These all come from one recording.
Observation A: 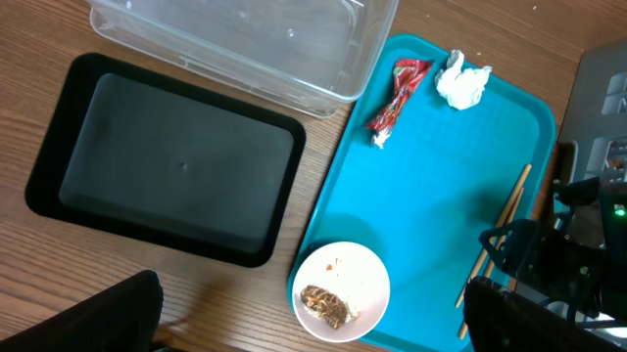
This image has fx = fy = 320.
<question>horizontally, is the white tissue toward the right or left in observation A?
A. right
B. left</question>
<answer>A</answer>
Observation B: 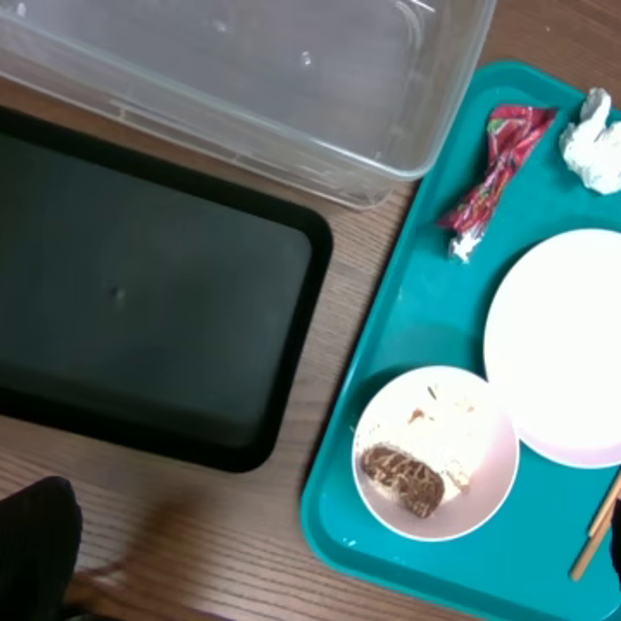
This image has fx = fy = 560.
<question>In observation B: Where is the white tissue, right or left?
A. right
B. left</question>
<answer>A</answer>
